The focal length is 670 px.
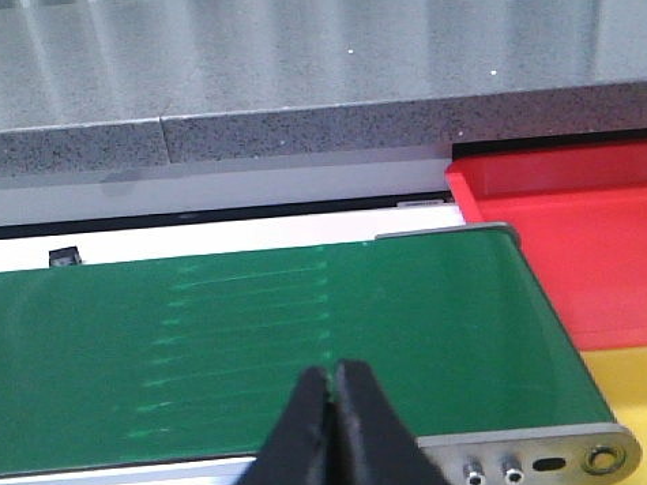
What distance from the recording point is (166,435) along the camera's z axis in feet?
0.846

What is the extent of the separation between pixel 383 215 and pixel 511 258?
8.25 inches

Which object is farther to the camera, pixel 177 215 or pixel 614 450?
pixel 177 215

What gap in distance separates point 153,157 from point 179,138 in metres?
0.027

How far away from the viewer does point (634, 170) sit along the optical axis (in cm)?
53.5

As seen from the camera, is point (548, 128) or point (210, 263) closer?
point (210, 263)

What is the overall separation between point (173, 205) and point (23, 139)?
4.85 inches

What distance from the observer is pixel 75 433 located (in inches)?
10.38

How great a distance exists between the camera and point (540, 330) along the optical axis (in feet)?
0.958

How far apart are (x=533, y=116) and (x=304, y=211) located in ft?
0.650

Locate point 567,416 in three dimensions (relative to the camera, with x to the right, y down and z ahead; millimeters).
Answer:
(89, 64, 248)

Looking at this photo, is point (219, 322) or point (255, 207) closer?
point (219, 322)

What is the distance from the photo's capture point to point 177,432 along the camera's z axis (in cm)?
25.9

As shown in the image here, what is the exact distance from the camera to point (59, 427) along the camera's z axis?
267 millimetres

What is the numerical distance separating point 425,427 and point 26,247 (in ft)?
1.381

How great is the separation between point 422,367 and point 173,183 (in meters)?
0.338

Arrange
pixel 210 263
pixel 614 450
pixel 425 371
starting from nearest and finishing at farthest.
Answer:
pixel 614 450
pixel 425 371
pixel 210 263

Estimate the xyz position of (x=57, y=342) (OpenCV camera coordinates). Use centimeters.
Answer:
(-12.4, 4.7, 31.6)

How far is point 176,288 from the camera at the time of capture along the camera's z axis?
1.138ft

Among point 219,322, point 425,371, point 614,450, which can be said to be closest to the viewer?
point 614,450

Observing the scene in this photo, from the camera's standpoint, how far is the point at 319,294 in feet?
1.084

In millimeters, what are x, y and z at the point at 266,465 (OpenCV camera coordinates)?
(-7, 27, 82)

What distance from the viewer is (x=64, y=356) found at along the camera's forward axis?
307 mm
